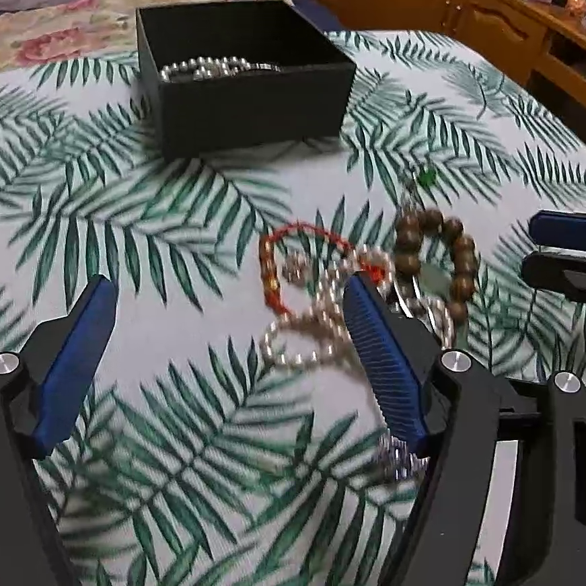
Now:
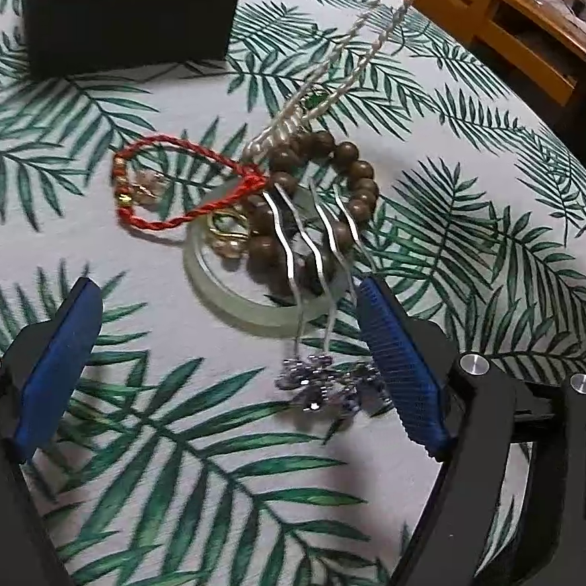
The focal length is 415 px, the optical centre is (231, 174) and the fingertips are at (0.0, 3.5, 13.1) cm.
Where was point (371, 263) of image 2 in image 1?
[480, 323]
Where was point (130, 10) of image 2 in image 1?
[262, 97]
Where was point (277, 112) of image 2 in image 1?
[392, 188]
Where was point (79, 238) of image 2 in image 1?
[240, 317]
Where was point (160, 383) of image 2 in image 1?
[324, 437]
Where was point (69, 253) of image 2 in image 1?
[233, 331]
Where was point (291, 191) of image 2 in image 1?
[418, 268]
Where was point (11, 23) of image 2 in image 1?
[124, 95]
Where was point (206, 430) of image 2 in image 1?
[363, 471]
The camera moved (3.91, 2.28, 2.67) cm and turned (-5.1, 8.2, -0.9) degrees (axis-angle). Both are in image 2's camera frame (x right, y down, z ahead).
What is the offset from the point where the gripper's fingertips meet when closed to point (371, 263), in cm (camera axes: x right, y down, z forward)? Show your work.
Match in image 1: (480, 323)
Lens distortion: too large to triangulate
Estimated depth ≈ 17.6 cm
Right of the camera ≈ 6.3 cm
Down from the camera ≈ 4.0 cm
From the fingertips = (right, down, depth) - fingertips = (6.3, 4.0, 17.6) - (0.0, 3.5, 13.1) = (6.3, 0.5, 4.5) cm
Between the fingers? no
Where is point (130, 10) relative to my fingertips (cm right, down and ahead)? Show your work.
Match in image 1: (262, 97)
Lens distortion: too large to triangulate
Estimated depth ≈ 21.3 cm
Right of the camera ≈ -5.6 cm
Down from the camera ≈ -9.1 cm
From the fingertips = (right, down, depth) - fingertips = (-5.6, -9.1, 21.3) - (0.0, 3.5, 13.1) = (-5.6, -12.6, 8.2) cm
Between the fingers? no
